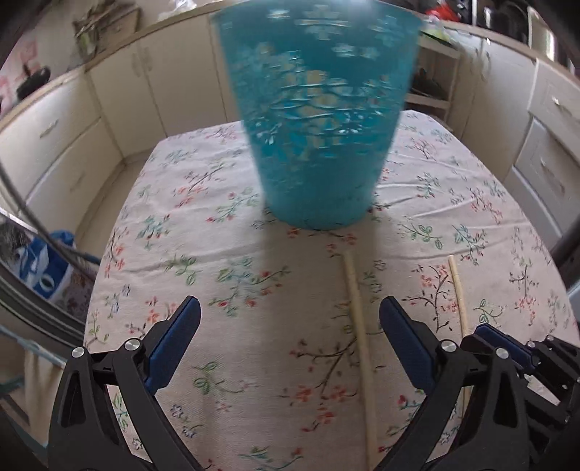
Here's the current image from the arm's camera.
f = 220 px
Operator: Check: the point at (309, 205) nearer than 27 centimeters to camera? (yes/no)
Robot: Yes
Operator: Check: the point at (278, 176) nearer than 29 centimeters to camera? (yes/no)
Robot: Yes
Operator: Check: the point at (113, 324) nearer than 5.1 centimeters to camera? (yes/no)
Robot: No
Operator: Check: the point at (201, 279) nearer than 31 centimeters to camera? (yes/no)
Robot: Yes
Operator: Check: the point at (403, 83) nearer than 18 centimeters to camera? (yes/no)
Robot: Yes
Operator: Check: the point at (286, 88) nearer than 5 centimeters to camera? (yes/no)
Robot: No
